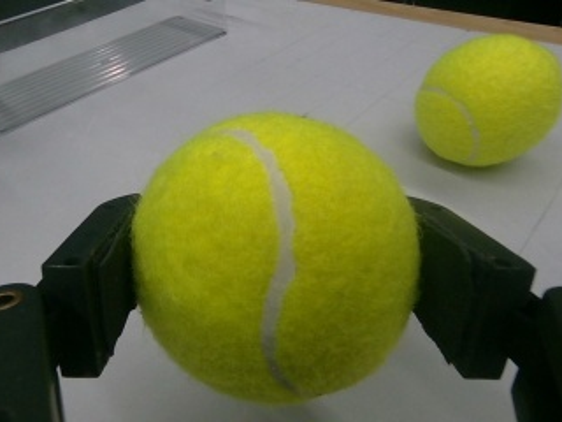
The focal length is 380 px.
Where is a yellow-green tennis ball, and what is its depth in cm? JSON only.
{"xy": [276, 236], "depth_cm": 5.5}
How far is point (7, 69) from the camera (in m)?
0.274
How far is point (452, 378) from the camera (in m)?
0.136
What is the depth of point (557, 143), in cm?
22.3
